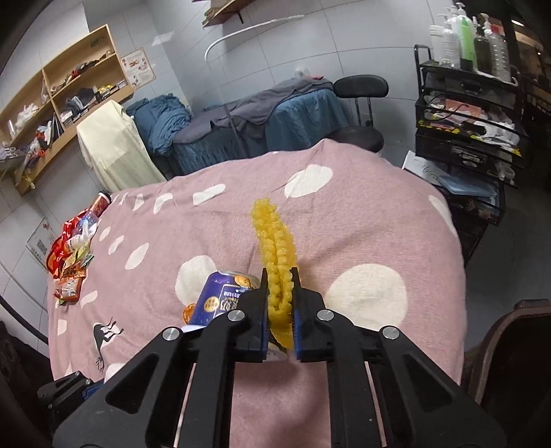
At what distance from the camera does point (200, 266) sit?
0.822 feet

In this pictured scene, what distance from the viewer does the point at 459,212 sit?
0.45 metres

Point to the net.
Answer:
(275, 247)

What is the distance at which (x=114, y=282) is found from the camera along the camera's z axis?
1.002 ft

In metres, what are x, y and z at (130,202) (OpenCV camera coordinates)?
(-0.541, -0.076, 0.627)

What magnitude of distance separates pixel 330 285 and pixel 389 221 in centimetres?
8.3

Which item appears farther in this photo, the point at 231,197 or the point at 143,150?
the point at 143,150

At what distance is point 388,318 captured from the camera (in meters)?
0.13

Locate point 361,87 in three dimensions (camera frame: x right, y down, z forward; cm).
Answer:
(42.6, -70.4, 87.7)

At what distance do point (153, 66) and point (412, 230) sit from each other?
3255 millimetres

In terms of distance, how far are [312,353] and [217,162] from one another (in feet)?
4.14

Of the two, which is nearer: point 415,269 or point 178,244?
point 415,269

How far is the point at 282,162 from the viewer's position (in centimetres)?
32.7

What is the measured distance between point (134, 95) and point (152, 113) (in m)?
0.65

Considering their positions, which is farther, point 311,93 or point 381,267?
point 311,93

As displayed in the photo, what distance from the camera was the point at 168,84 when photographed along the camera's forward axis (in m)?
2.13

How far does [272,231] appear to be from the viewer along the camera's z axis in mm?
148

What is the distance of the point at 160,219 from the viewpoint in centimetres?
39.8
